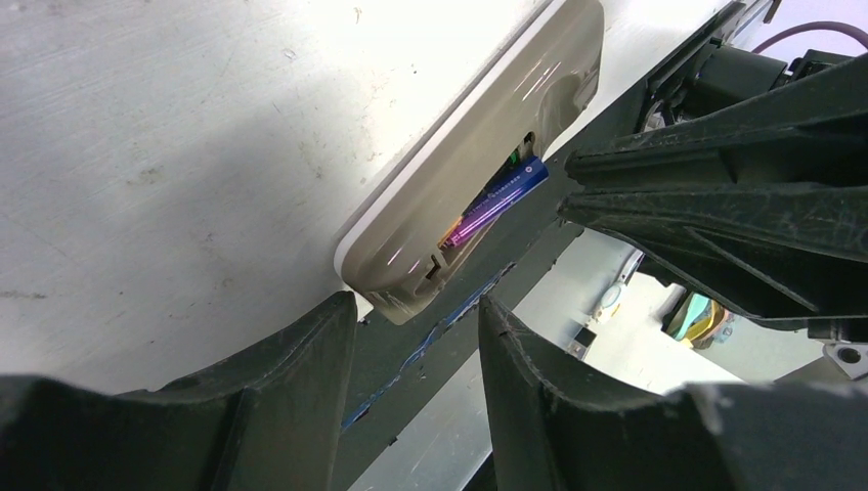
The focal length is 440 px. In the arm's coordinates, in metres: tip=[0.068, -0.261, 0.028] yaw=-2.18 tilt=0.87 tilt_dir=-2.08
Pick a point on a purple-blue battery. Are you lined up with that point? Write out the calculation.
Purple-blue battery: pixel (525, 178)
Spot straight below the gripper: (416, 301)
Gap right in the image ≈ 0.046 m
Gap up in the image ≈ 0.028 m
Image right, in the arm's axes = (cos(yaw), sin(yaw)) = (cos(-2.18), sin(-2.18)) = (-0.572, -0.820)
Image up, in the arm's axes = (-sin(yaw), cos(yaw)) = (0.820, -0.572)
Move = gap right × image right + gap up × image up = 0.046 × (-0.572, -0.820) + 0.028 × (0.820, -0.572) = (-0.003, -0.054) m
New position = tip + move = (0.068, -0.261) + (-0.003, -0.054) = (0.065, -0.315) m
Length of the move = √((-0.003)² + (-0.054)²) = 0.054 m
Lined up (within 0.02 m)? 0.054 ≥ 0.02, so no
